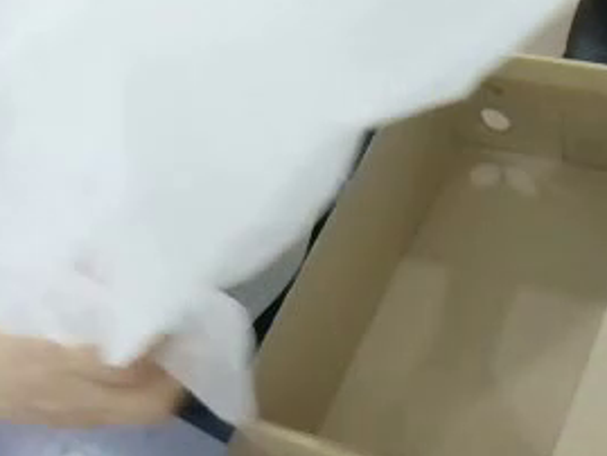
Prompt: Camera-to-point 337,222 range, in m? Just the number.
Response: 0.579

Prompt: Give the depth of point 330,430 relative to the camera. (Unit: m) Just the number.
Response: 0.609

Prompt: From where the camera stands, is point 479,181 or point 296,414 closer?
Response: point 296,414

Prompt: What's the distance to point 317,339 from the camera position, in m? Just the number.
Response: 0.588

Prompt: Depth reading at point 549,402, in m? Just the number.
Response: 0.555

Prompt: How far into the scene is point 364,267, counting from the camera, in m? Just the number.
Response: 0.625

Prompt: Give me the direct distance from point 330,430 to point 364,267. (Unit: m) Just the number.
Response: 0.127

